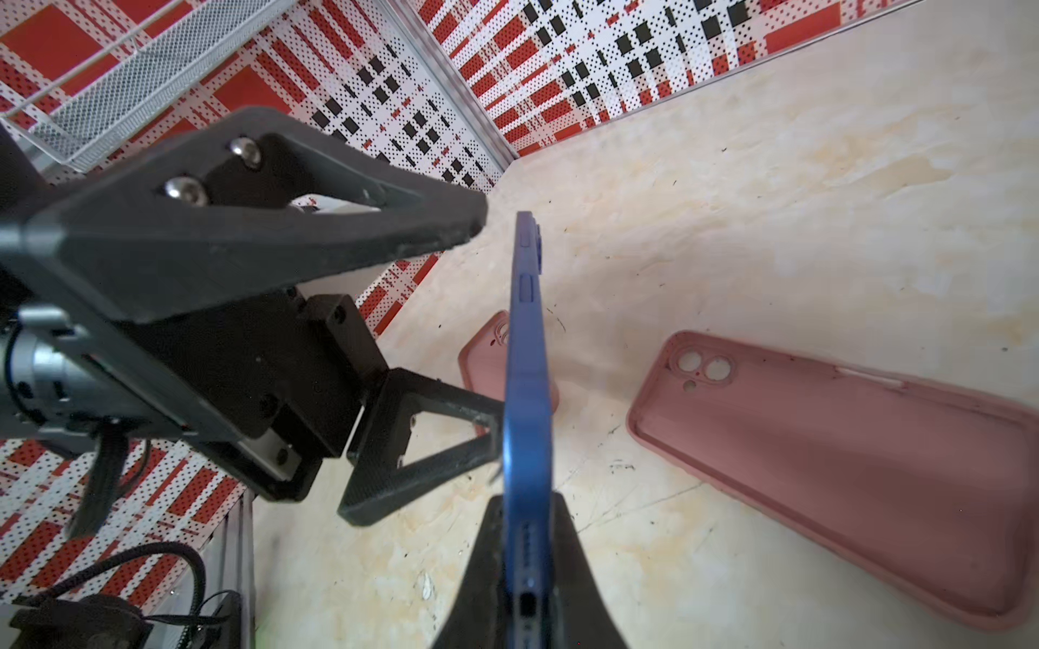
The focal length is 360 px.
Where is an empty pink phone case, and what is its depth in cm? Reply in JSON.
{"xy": [843, 460], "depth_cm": 15.6}
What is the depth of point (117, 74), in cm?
43.3
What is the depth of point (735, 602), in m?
0.151
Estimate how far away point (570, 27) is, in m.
0.527
